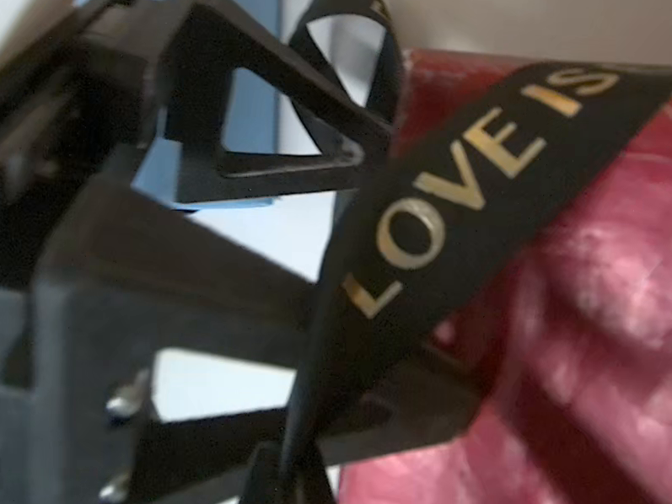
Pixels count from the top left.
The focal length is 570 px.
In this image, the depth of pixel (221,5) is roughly 6 inches.
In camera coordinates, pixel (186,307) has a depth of 3 inches.
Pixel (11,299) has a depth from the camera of 4 inches.
